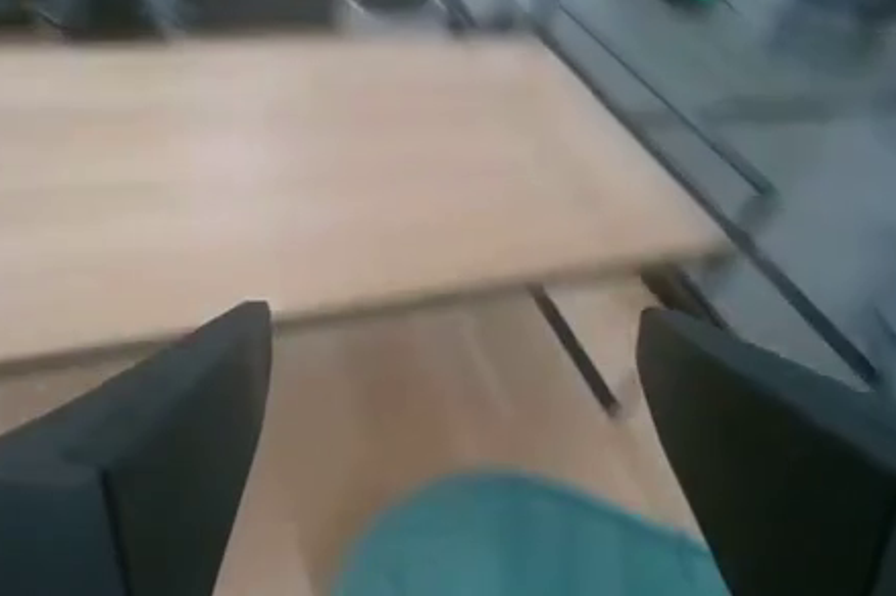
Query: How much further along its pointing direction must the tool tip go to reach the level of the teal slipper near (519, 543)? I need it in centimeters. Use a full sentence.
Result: The remaining forward travel before the fingers are even with the teal slipper near (519, 543) is 15.7cm.
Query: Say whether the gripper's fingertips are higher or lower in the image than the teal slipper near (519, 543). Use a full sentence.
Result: The gripper's fingertips are higher in the image.
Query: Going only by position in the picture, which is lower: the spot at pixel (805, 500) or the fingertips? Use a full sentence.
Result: In the picture, the spot at pixel (805, 500) appears lower than the fingertips.
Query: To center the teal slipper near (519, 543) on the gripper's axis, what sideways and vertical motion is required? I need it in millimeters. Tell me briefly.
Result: Go 51mm right and 203mm down.
